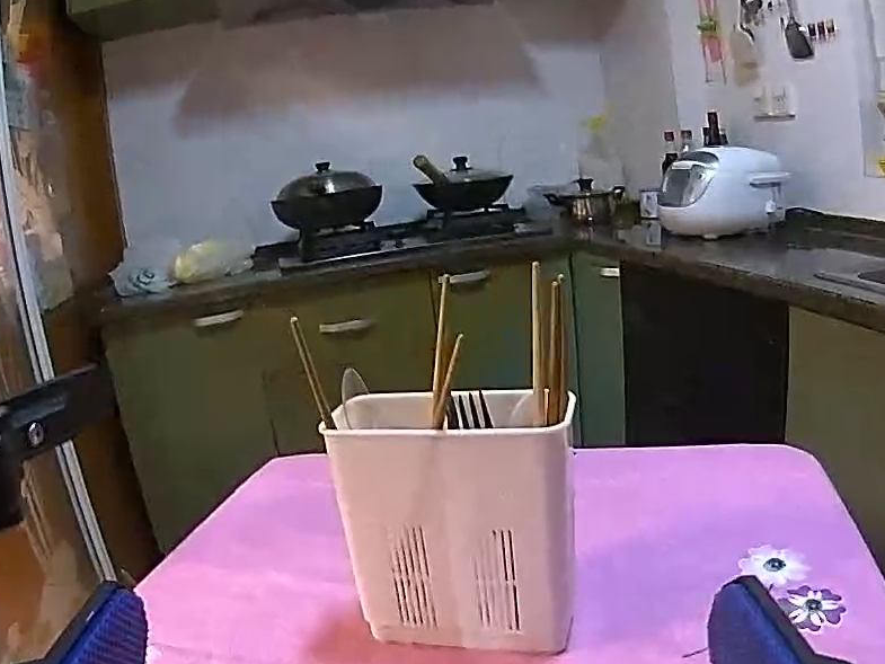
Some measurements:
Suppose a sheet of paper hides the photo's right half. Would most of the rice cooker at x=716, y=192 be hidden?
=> Yes
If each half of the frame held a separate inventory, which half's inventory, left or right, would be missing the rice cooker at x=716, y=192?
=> Left
